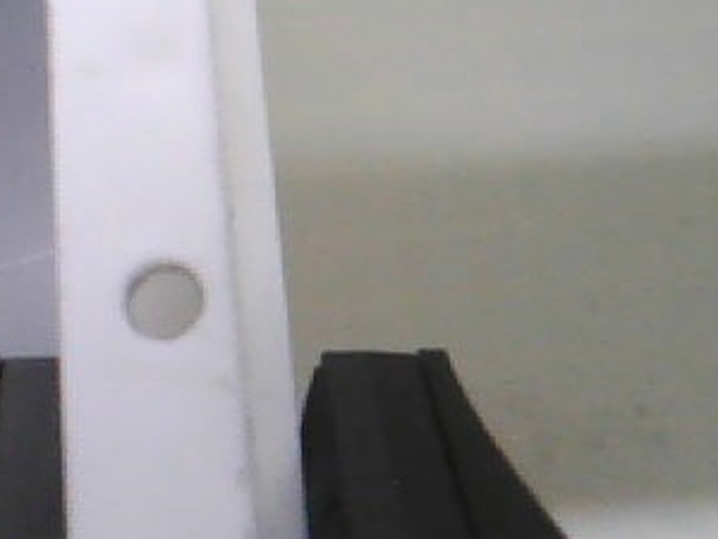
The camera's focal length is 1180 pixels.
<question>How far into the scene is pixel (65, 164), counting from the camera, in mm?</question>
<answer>92 millimetres.</answer>
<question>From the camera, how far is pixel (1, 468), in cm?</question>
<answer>9.3 centimetres.</answer>
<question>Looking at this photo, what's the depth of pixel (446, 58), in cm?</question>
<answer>46.6 centimetres.</answer>
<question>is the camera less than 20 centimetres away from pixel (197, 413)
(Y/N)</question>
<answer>Y.</answer>
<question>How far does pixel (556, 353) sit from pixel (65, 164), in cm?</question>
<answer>29.5 centimetres.</answer>
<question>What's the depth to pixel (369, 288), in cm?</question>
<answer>37.3 centimetres.</answer>
